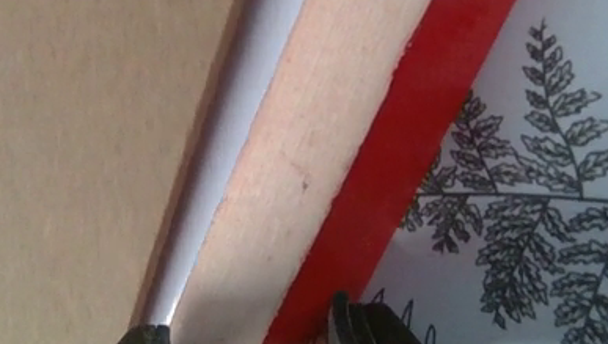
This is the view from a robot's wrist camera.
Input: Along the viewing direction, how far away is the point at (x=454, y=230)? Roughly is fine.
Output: ~9 cm
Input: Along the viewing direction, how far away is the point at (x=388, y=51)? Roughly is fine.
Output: ~8 cm
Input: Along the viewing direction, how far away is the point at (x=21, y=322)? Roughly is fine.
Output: ~13 cm
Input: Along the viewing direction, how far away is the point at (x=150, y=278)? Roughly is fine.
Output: ~11 cm
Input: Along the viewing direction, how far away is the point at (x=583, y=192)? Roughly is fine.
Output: ~8 cm
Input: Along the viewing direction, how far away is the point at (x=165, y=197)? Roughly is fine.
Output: ~11 cm
